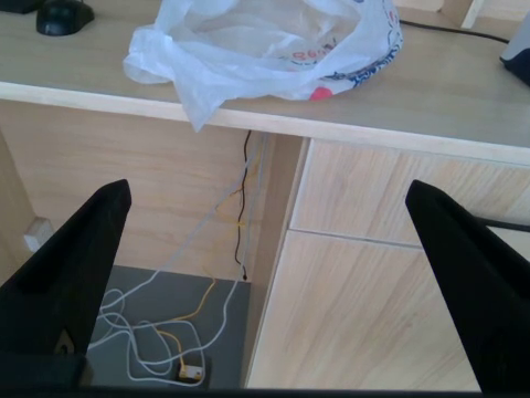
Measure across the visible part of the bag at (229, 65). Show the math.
Real size ≈ 27.5 cm
Endpoints: (124, 65), (387, 65)
Apparent size = 387 - 124 = 263 px
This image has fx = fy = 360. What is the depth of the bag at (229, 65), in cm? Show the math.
Depth = focal length * real size / apparent size = 360 * 27.5 / 263 = 37.6 cm
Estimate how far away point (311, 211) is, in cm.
43.4
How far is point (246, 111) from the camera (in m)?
0.352
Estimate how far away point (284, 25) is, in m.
0.498
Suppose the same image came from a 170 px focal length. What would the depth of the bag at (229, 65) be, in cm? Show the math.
Depth = focal length * real size / apparent size = 170 * 27.5 / 263 = 17.8 cm
